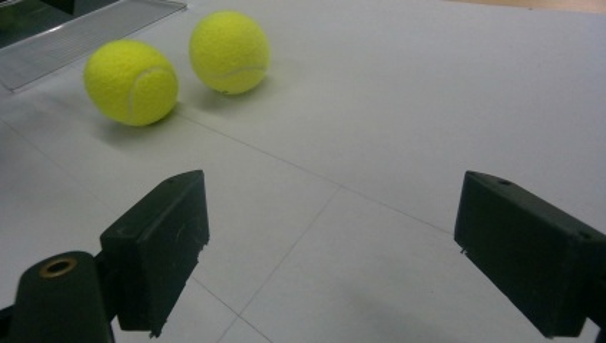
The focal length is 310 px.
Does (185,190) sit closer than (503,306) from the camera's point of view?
Yes

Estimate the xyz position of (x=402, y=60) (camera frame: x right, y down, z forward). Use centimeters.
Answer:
(9.1, -10.1, 28.4)

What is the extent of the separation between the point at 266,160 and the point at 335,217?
6.8 centimetres

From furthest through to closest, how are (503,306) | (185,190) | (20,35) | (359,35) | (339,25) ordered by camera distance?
(20,35)
(339,25)
(359,35)
(503,306)
(185,190)

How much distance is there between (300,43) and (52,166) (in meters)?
0.254

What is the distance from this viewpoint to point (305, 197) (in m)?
0.192

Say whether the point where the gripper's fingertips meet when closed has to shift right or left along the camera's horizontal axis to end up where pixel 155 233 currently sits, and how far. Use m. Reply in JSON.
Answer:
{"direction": "left", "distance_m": 0.040}

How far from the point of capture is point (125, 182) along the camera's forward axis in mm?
222

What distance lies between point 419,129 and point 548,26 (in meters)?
0.202

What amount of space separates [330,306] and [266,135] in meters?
0.135

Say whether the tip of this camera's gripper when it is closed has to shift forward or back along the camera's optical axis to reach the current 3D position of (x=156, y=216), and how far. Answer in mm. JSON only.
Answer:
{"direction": "back", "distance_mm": 42}

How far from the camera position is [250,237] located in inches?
6.97

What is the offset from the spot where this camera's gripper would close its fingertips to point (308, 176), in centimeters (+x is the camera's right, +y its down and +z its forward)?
(-0.5, -0.3, 9.1)

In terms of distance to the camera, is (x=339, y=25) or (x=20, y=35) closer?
(x=339, y=25)

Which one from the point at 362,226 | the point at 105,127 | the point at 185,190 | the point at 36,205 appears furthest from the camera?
the point at 105,127

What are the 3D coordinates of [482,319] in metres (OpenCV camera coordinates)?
(0.078, 0.064, 0.134)

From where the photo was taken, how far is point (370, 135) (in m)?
0.222

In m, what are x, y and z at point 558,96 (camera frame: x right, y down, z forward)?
(0.187, -0.055, 0.225)

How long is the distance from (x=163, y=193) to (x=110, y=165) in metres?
0.191

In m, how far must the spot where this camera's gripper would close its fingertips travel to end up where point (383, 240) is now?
0.070

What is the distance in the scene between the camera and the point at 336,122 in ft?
0.775

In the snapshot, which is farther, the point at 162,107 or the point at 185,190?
the point at 162,107

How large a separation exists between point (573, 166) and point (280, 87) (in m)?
0.216

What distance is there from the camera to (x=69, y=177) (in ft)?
0.763

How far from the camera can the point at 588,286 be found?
0.063 m

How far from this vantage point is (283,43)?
0.340 meters

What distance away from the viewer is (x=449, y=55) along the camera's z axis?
28.1 centimetres
